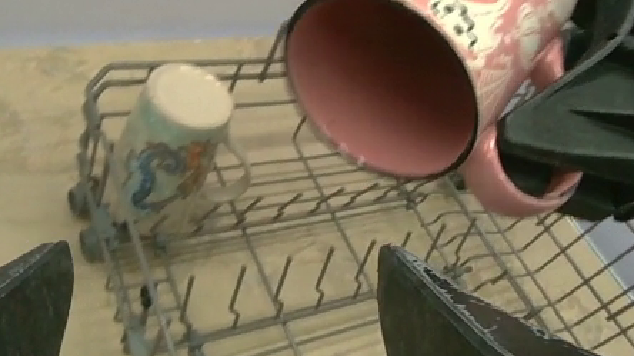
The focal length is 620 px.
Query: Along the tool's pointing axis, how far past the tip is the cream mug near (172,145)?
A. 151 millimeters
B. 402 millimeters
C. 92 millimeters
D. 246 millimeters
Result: D
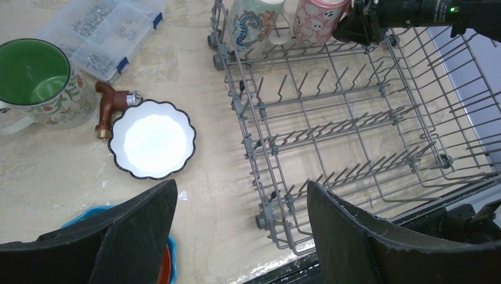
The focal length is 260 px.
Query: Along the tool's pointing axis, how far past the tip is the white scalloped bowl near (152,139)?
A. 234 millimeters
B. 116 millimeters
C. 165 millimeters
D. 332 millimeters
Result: A
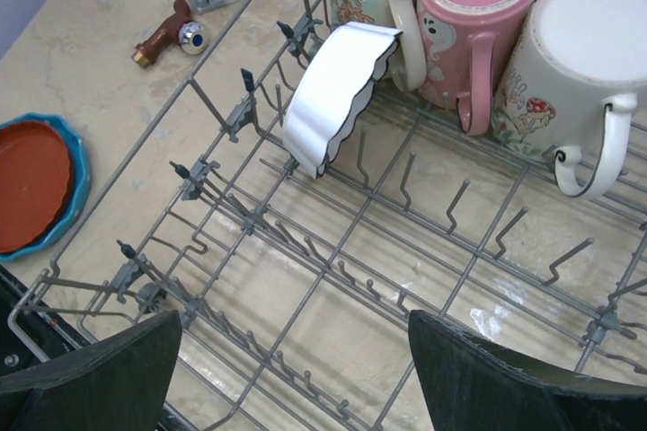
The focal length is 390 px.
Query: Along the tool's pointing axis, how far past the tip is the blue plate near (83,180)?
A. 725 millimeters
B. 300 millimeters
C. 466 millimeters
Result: B
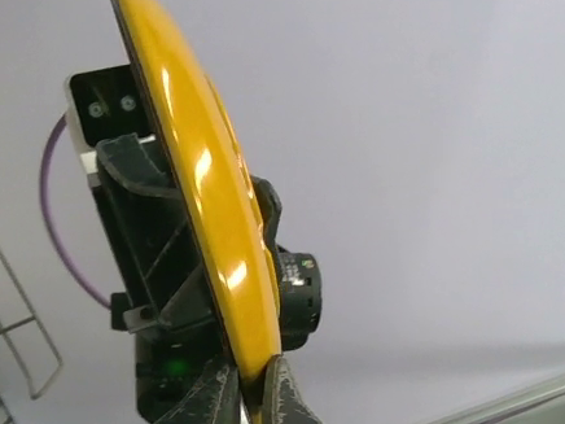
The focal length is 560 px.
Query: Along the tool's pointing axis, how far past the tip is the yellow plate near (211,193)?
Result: 24 millimeters
